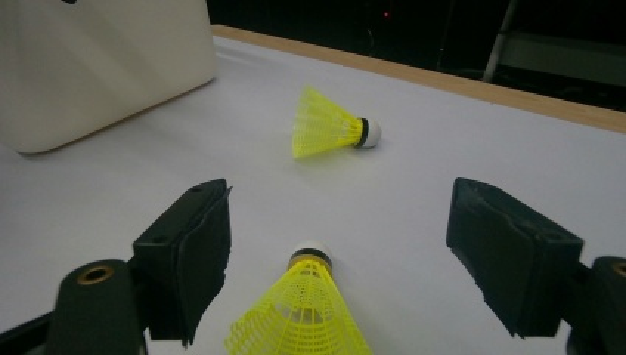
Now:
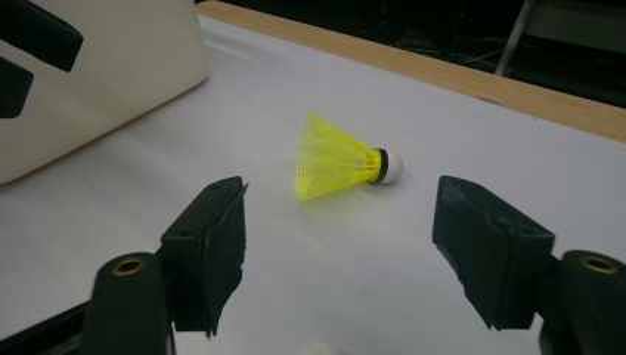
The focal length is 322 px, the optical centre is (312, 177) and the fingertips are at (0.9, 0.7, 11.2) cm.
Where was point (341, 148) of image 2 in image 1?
[330, 116]
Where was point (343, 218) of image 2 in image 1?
[332, 172]
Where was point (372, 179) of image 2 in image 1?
[355, 142]
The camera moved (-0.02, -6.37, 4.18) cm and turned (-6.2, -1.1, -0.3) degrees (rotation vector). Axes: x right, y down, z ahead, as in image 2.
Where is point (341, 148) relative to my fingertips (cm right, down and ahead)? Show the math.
Same point in image 1: (330, 116)
Lens distortion: small
Corrected for the turn = (330, 116) rotated by (6.2, 1.1, 0.3) degrees = (337, 79)
Parallax in y = 79 − 148 = -69 px
Pixels from centre = 79 − 177 = -98 px
Depth = (focal length × move down − pixels from centre × move ahead) / parallax = (322 × (-6.37) − (-98) × 4.18) / (-69) = (-2051.14 − (-409.64)) / (-69) = -1641.5 / (-69) = 23.8 cm
Right of the camera = (x − centre x) × depth / focal length = (341 − 312) × 23.8 / 322 = 2.1 cm
Down from the camera = (y − centre y) × depth / focal length = (148 − 177) × 23.8 / 322 = -2.1 cm
Offset = (right, down, depth) − fingertips = (2.1, -2.1, 23.8) − (0.9, 0.7, 11.2) = (1.2, -2.8, 12.6) cm
Would closing now pinch that exact spot? no
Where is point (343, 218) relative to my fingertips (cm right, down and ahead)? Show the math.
Same point in image 1: (332, 172)
Lens distortion: small
Corrected for the turn = (332, 172) rotated by (6.2, 1.1, 0.3) degrees = (339, 137)
Parallax in y = 137 − 218 = -81 px
Pixels from centre = 137 − 177 = -40 px
Depth = (focal length × move down − pixels from centre × move ahead) / parallax = (322 × (-6.37) − (-40) × 4.18) / (-81) = (-2051.14 − (-167.2)) / (-81) = -1883.94 / (-81) = 23.3 cm
Right of the camera = (x − centre x) × depth / focal length = (343 − 312) × 23.3 / 322 = 2.2 cm
Down from the camera = (y − centre y) × depth / focal length = (218 − 177) × 23.3 / 322 = 3.0 cm
Offset = (right, down, depth) − fingertips = (2.2, 3.0, 23.3) − (0.9, 0.7, 11.2) = (1.3, 2.3, 12.1) cm
Would closing now pinch that exact spot? no
